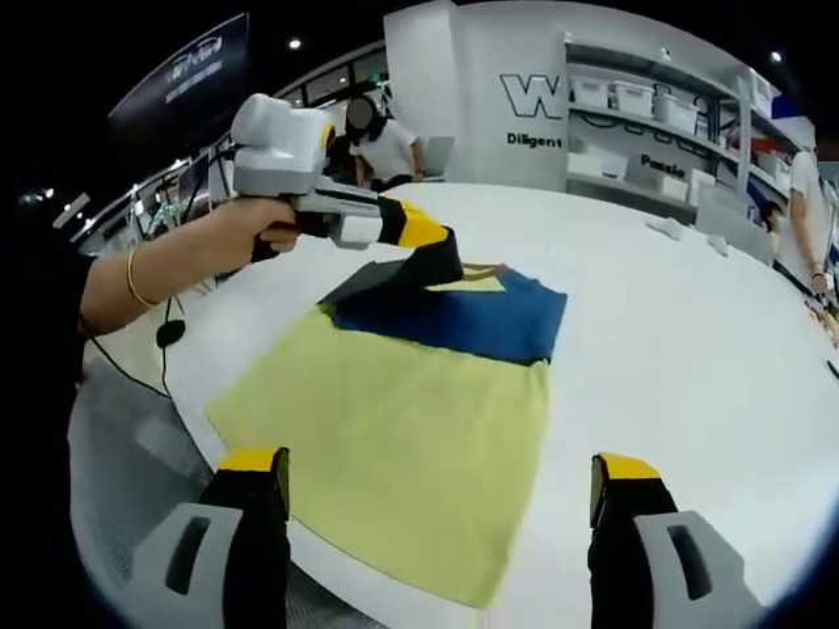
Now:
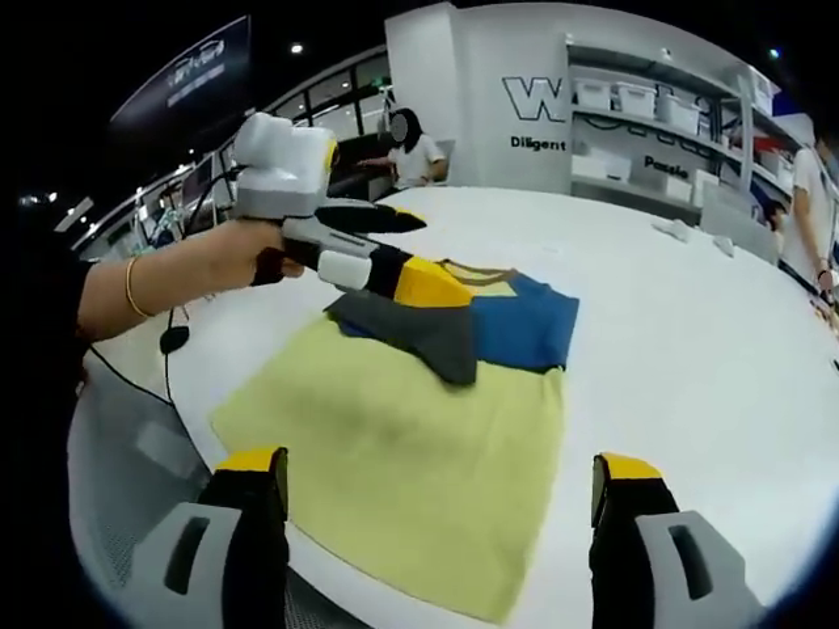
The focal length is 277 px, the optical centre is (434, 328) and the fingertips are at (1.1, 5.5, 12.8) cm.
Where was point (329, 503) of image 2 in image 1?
[322, 489]
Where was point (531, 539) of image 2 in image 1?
[515, 529]
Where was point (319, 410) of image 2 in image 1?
[314, 400]
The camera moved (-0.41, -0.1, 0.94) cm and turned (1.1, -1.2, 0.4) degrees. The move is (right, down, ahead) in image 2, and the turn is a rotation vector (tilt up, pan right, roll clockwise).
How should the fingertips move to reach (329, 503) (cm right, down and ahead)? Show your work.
In image 1: (322, 489)
Lens distortion: too large to triangulate
Depth: about 18.5 cm
Right of the camera: about -8.7 cm
Down from the camera: about 14.6 cm
Offset = (right, down, depth) - fingertips = (-8.7, 14.6, 18.5) - (1.1, 5.5, 12.8) = (-9.8, 9.1, 5.7) cm
If I closed now, would that point be between the fingertips? no
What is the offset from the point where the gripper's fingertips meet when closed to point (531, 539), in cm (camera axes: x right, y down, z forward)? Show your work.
In image 1: (515, 529)
Lens distortion: too large to triangulate
Depth: about 14.9 cm
Right of the camera: about 7.0 cm
Down from the camera: about 15.3 cm
Offset = (right, down, depth) - fingertips = (7.0, 15.3, 14.9) - (1.1, 5.5, 12.8) = (5.9, 9.8, 2.1) cm
If I closed now, would that point be between the fingertips? no
